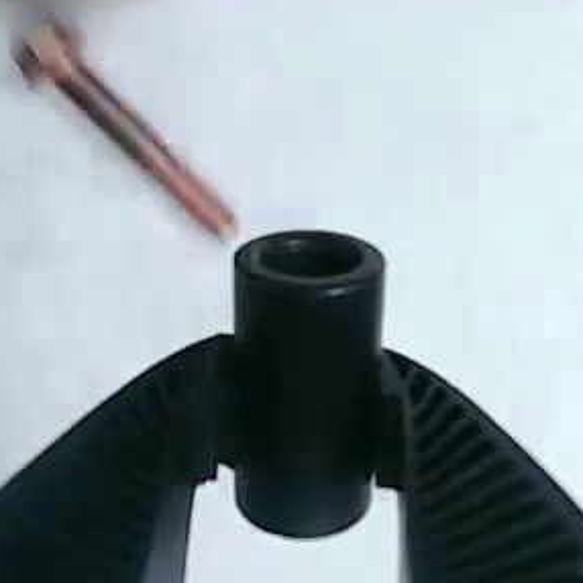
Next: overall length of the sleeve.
0.044 m
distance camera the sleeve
0.121 m
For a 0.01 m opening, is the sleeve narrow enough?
no
